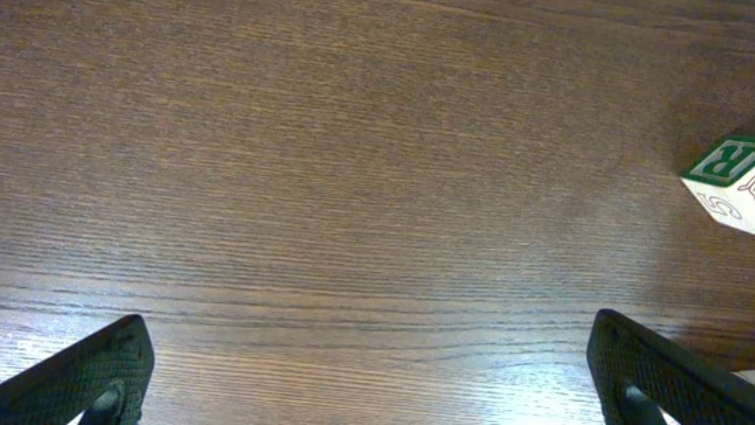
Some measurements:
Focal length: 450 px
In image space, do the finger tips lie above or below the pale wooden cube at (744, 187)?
Below
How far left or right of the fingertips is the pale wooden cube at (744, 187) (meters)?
Right 0.157 meters
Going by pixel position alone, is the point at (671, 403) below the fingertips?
Yes
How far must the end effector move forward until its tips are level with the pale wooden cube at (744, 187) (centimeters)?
9.4 centimeters
